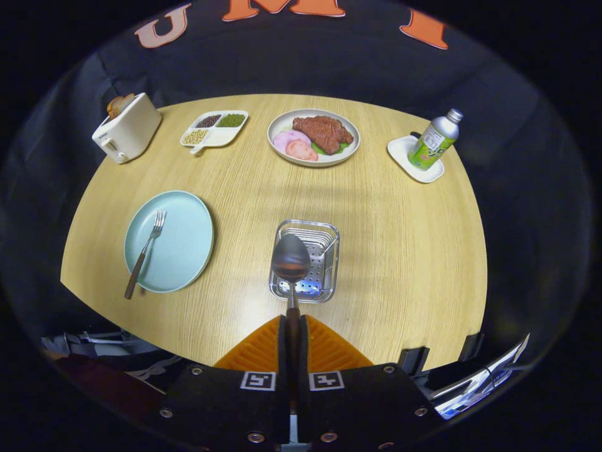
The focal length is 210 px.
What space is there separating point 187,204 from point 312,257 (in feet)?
0.842

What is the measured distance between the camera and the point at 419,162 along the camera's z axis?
0.374m

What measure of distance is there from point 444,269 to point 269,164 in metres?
0.418

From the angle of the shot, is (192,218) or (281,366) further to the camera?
(192,218)

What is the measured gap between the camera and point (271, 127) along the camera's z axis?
0.402 m

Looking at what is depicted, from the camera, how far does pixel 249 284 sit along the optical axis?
12.01 inches

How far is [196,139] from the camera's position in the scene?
407mm

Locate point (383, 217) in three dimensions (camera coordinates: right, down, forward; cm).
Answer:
(15.0, -1.9, 35.3)

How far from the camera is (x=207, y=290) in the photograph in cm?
29.8

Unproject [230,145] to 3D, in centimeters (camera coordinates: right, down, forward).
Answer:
(-15.8, -21.2, 41.6)

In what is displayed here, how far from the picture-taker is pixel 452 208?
36.8 cm

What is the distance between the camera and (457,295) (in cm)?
29.6

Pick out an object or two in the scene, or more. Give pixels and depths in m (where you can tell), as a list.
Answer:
- pale blue plate (182, 242): 0.324 m
- tabletop (401, 251): 0.330 m
- fork (145, 251): 0.298 m
- wire cutlery holder (326, 251)

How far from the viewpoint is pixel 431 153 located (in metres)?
0.332

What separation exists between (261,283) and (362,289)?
160mm

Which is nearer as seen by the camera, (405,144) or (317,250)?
(317,250)

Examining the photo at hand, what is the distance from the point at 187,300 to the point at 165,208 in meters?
0.208

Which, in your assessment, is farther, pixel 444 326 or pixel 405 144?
pixel 405 144
